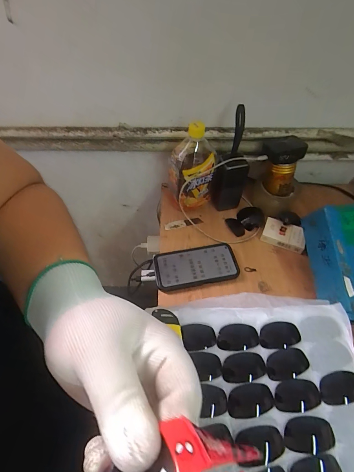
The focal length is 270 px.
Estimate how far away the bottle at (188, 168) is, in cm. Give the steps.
Edge pixels: (201, 122), (183, 206)
Actual span parallel to the image plane ~ 18.6 cm
Span in pixels = sqrt((201 - 183)**2 + (206 - 122)**2) = 86 px
Distance = focal length * actual span / span in pixels = 270 * 18.6 / 86 = 58.4 cm
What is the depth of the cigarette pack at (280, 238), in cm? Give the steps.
Edge pixels: (263, 229), (305, 242)
Actual span parallel to the image plane ~ 9.6 cm
Span in pixels = sqrt((305 - 263)**2 + (242 - 229)**2) = 44 px
Distance = focal length * actual span / span in pixels = 270 * 9.6 / 44 = 58.9 cm
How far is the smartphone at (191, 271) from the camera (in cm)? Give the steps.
Edge pixels: (155, 275), (236, 260)
Actual span parallel to the image plane ~ 16.5 cm
Span in pixels = sqrt((236 - 155)**2 + (275 - 260)**2) = 82 px
Distance = focal length * actual span / span in pixels = 270 * 16.5 / 82 = 54.3 cm
